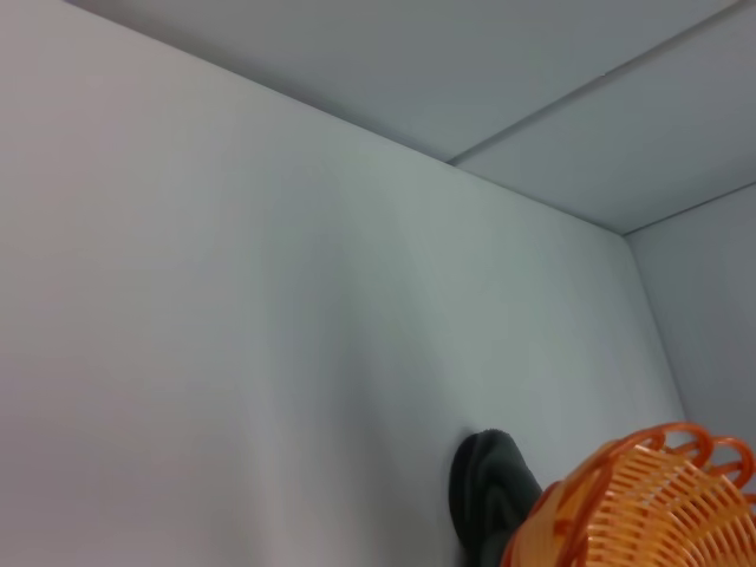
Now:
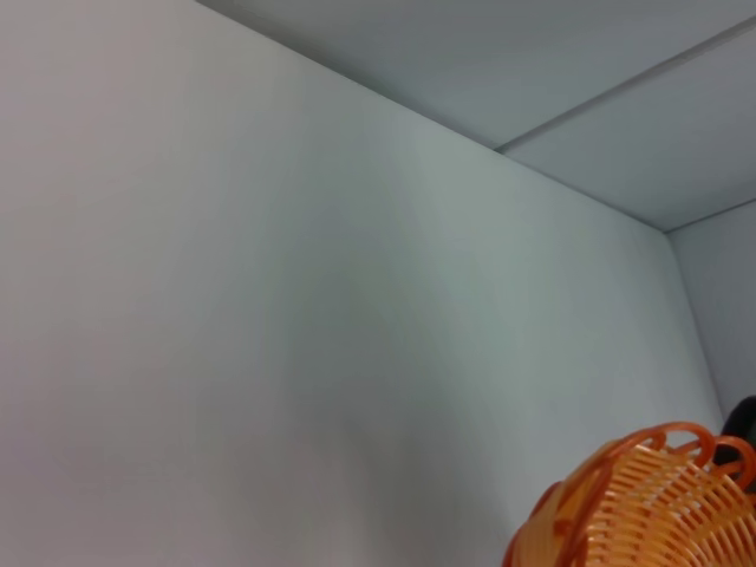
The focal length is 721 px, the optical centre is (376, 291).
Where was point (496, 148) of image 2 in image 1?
[448, 160]
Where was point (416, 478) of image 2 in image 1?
[373, 504]
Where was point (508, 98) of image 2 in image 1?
[456, 112]
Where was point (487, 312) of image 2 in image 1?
[443, 328]
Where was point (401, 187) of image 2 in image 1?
[350, 206]
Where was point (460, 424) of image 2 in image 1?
[418, 444]
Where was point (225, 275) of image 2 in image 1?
[165, 308]
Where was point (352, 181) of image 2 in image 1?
[299, 203]
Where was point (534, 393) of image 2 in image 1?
[494, 407]
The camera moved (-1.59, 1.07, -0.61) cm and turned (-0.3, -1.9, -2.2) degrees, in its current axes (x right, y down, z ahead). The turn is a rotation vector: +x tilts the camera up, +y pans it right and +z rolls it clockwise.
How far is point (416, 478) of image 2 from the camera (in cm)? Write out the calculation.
Match in image 1: (373, 504)
Lens distortion: small
Without the rotation = (373, 504) rotated by (0.3, 1.9, 2.2) degrees = (389, 500)
Shift in x = 389 - 416 = -27 px
Pixels from centre = 389 - 376 = 13 px
Depth = (focal length * move right - pixels from centre * move ahead) / shift = (721 * (-1.59) - 13 * (-0.61)) / (-27) = (-1146.39 - (-7.93)) / (-27) = -1138.46 / (-27) = 42.2 cm
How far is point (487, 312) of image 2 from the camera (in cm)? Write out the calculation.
Match in image 1: (443, 328)
Lens distortion: small
Without the rotation = (443, 328) rotated by (0.3, 1.9, 2.2) degrees = (466, 327)
Shift in x = 466 - 487 = -21 px
Pixels from centre = 466 - 376 = 90 px
Depth = (focal length * move right - pixels from centre * move ahead) / shift = (721 * (-1.59) - 90 * (-0.61)) / (-21) = (-1146.39 - (-54.9)) / (-21) = -1091.49 / (-21) = 52.0 cm
